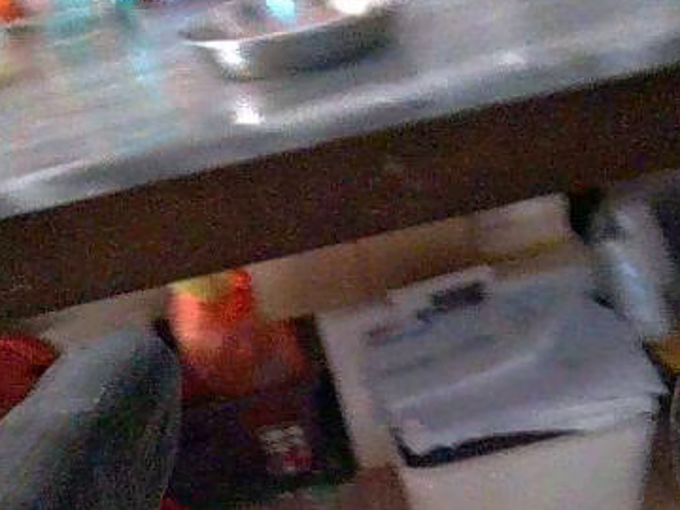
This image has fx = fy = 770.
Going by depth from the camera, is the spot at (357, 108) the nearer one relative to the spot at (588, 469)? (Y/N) Y
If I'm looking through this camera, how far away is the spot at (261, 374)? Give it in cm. 109.5 centimetres.
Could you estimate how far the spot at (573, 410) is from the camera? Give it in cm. Approximately 87.0 centimetres.
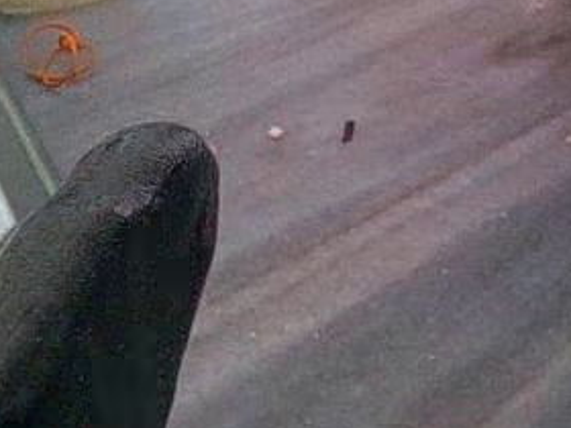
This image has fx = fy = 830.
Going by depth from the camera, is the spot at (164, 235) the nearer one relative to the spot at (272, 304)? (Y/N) Y
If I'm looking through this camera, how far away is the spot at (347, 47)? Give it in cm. 28.3 centimetres.
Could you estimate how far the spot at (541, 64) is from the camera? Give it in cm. Approximately 26.6 centimetres.
